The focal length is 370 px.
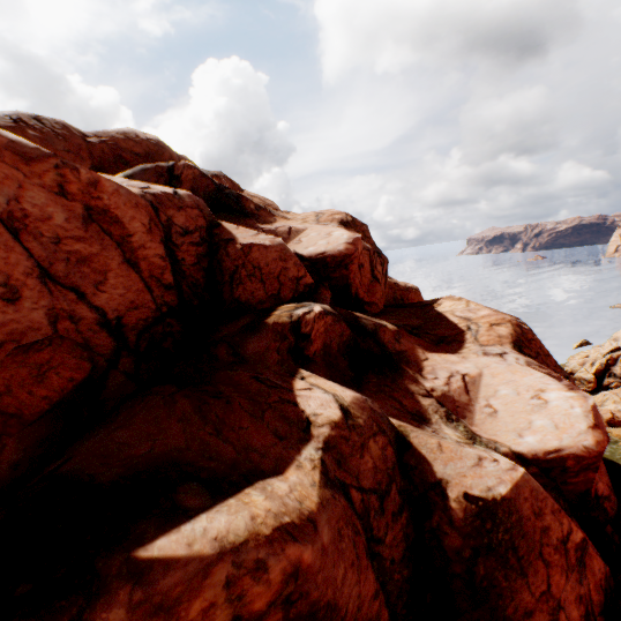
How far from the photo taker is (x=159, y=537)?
6.07 metres

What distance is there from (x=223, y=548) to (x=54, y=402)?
8.19 m

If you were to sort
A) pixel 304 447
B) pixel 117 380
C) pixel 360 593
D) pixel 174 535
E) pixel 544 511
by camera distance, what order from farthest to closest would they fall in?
pixel 117 380 > pixel 544 511 > pixel 304 447 > pixel 360 593 > pixel 174 535

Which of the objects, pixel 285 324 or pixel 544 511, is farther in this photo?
pixel 285 324

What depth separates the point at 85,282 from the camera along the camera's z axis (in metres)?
14.4

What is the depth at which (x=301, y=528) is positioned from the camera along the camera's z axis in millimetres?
7459

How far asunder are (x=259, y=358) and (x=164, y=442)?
6295 mm

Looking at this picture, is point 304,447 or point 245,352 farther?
point 245,352

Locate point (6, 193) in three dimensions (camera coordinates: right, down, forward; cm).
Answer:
(-1053, -402, 1278)

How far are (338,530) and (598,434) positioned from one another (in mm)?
12571

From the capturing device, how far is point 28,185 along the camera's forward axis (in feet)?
44.8

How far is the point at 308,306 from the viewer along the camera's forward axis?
17506 mm

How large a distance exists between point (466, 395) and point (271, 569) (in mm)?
13749

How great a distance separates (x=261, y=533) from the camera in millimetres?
6913

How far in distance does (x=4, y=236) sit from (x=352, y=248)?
17.5m

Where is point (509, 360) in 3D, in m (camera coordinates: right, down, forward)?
(10.40, 2.68, 19.45)

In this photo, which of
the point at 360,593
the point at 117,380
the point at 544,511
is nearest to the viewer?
the point at 360,593

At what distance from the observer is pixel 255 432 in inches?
427

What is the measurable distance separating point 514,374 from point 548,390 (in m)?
1.71

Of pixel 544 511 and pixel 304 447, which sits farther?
pixel 544 511

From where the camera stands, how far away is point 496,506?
11364 mm

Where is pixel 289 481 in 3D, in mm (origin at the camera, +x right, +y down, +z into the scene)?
(-539, 4318, 9029)

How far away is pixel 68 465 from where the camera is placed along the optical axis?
872 cm
